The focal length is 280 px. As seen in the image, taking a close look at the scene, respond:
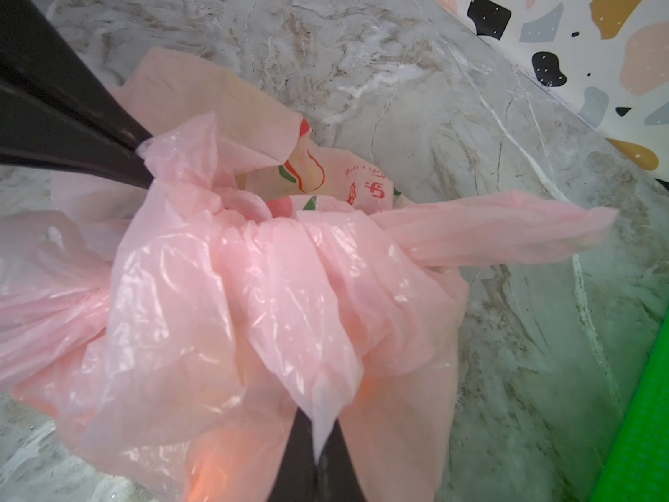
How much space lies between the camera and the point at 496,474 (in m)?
0.21

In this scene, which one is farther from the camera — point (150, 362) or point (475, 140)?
point (475, 140)

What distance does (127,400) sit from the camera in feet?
0.25

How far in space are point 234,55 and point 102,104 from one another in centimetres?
25.8

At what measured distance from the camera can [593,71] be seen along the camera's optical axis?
0.34 metres

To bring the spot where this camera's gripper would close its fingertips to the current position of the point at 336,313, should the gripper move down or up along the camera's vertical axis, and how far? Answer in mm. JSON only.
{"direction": "up", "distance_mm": 33}

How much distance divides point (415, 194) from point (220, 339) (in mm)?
234

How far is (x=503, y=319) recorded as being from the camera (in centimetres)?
24.7

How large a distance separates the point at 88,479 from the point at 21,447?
0.05 m

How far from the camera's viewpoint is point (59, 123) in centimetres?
7.3

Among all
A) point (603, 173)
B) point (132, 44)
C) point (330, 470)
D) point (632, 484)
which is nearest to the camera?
point (330, 470)

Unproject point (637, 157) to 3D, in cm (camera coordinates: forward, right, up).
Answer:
(36.4, 36.2, 10.5)

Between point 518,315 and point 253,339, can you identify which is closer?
point 253,339

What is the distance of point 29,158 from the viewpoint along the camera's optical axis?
0.07 meters

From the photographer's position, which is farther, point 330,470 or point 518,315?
point 518,315

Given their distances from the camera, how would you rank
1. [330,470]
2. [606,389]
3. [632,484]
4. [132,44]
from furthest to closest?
[132,44]
[606,389]
[632,484]
[330,470]

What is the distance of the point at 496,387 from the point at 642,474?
8.4 centimetres

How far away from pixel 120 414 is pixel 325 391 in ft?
0.20

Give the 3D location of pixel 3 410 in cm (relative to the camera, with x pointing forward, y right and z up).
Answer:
(16.4, -21.1, -9.5)

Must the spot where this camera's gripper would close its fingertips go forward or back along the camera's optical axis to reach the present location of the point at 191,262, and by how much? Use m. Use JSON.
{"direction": "back", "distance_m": 0.018}

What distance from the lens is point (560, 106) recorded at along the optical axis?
348 mm

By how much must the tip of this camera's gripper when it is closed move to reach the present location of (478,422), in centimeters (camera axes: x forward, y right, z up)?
(12.1, 11.1, -6.8)

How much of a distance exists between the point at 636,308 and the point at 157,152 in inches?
15.26

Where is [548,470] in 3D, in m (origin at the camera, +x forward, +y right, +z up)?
(0.215, 0.154, -0.148)

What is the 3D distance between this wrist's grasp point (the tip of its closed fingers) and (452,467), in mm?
166

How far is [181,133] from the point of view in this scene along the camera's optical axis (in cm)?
9.4

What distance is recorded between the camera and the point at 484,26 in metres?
0.39
